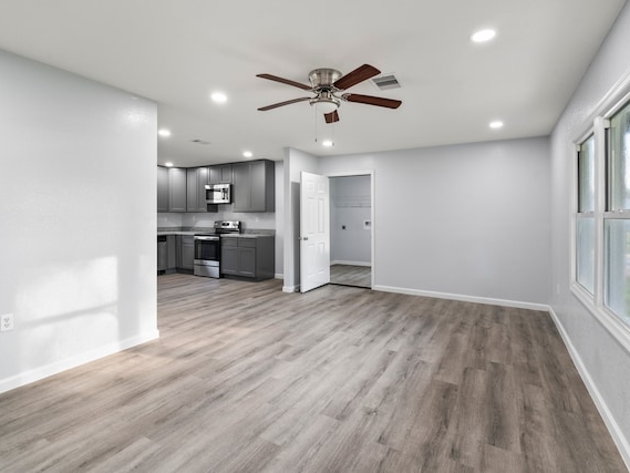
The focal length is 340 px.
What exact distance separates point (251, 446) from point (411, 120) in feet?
11.8

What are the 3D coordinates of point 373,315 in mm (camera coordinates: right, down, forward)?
(770, 1025, 4423)

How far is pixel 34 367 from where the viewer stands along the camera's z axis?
266 centimetres

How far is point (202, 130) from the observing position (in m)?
4.57

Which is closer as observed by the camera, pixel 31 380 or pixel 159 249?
pixel 31 380

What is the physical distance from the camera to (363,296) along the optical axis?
546 centimetres

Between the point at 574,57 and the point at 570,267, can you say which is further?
the point at 570,267

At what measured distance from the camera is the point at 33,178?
2.62m

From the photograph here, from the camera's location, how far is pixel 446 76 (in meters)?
2.79

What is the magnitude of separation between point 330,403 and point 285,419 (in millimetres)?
344

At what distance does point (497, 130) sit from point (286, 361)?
381 centimetres

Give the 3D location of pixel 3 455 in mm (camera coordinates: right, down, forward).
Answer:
(-1621, 1145, 1835)

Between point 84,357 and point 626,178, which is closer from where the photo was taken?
point 626,178

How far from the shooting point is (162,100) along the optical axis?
343 centimetres

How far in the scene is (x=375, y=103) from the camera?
8.84 ft

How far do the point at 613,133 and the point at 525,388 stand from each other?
1879mm

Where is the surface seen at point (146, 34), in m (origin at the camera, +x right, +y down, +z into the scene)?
(-1.08, -1.30, 2.24)

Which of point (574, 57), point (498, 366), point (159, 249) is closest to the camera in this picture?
point (574, 57)

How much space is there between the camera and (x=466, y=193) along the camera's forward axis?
5.11m

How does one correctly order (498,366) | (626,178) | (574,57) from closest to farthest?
(626,178), (574,57), (498,366)

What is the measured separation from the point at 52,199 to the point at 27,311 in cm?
86

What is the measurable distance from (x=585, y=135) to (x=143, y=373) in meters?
4.03

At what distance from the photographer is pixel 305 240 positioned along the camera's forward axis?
18.8 feet
